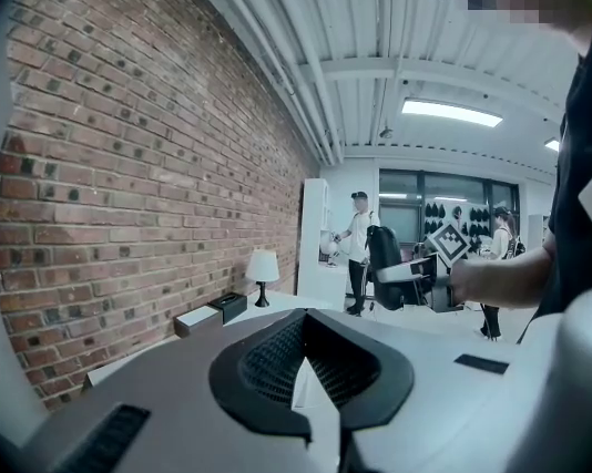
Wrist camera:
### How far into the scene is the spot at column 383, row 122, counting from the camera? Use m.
1.983 metres.

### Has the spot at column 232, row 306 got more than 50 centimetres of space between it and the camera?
Yes.

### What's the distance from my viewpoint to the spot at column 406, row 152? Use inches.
102.6 inches.

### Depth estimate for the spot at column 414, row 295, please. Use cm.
27.4 centimetres.

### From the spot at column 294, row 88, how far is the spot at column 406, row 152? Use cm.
254.7 centimetres.

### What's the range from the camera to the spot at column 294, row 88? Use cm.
123.9 centimetres.

